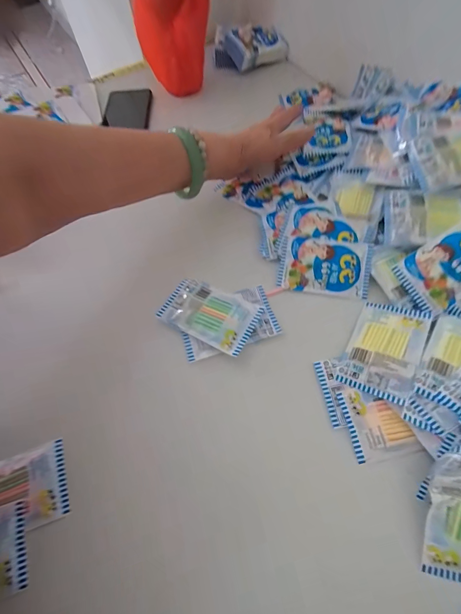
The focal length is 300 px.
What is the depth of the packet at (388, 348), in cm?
30.7
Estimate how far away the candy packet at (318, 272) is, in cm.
35.5
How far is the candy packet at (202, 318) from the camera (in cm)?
33.9
